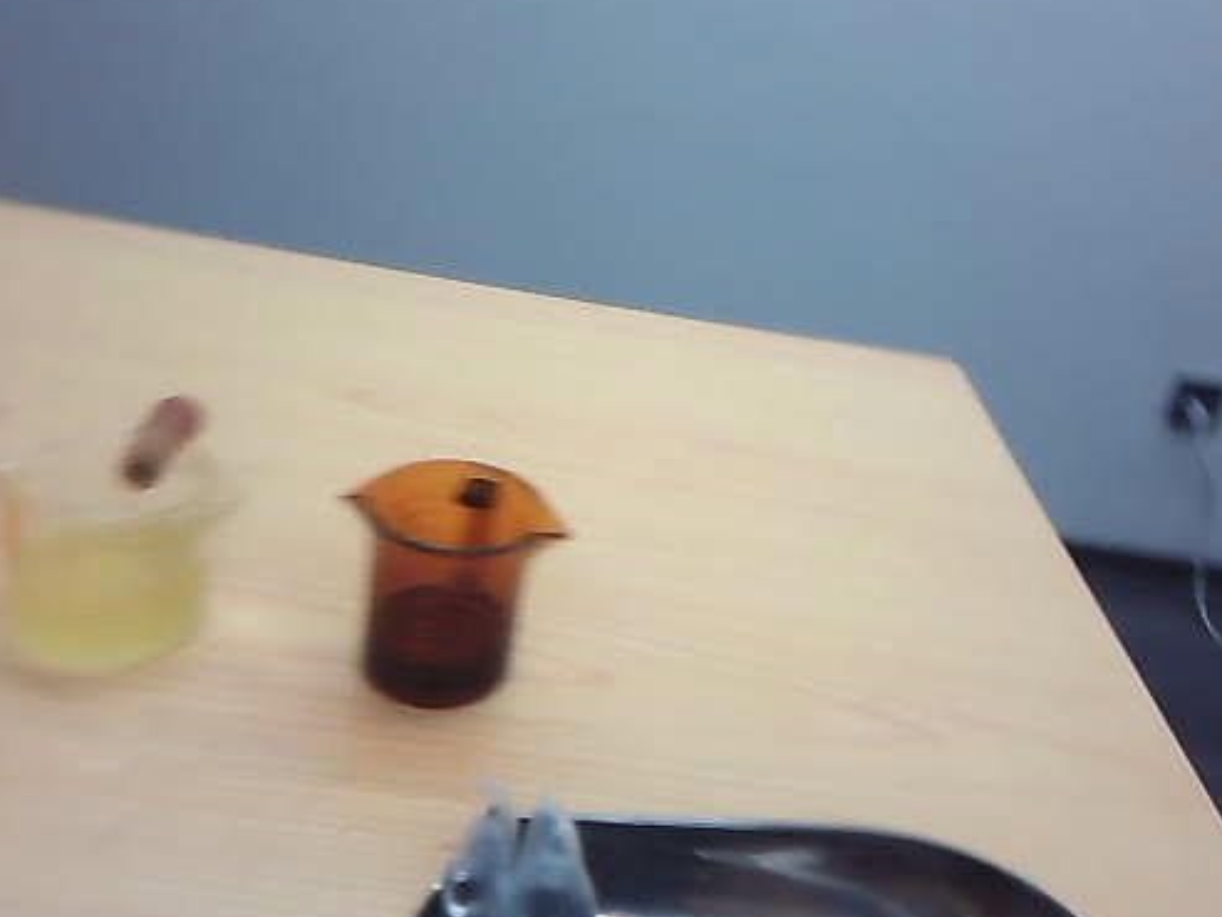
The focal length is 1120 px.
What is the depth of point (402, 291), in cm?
69.8
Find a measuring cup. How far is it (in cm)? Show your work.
Pixel: (457, 524)
Edges: (450, 460), (475, 699)
Span in the image = sqrt((475 - 450)^2 + (699 - 460)^2) = 240 px
Real span: about 7.9 cm
Depth = focal length * real span / span in the image = 1120 * 7.9 / 240 = 36.9 cm
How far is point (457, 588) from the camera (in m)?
0.34
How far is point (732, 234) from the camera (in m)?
1.85
